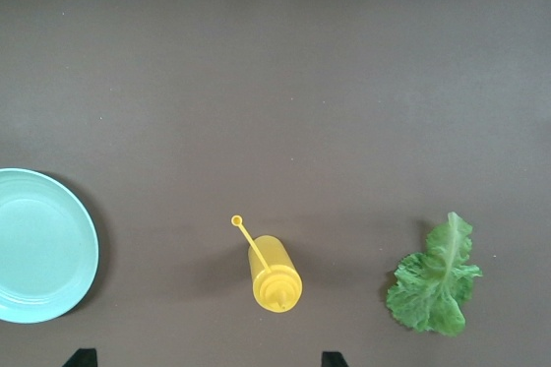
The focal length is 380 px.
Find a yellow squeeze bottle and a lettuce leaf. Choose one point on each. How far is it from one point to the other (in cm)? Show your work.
Yellow squeeze bottle: pixel (273, 276), depth: about 35.5 cm
Lettuce leaf: pixel (436, 282), depth: about 49.1 cm
Difference in the image plane: about 22.6 cm
Depth difference = 49.1 - 35.5 = 13.6 cm
Total distance = sqrt(difference in the image plane^2 + depth difference^2) = sqrt(22.6^2 + 13.6^2) = 26.4 cm
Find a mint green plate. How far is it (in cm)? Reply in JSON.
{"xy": [17, 246], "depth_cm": 49.3}
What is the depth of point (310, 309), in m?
0.52
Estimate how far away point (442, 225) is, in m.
0.48
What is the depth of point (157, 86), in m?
0.47
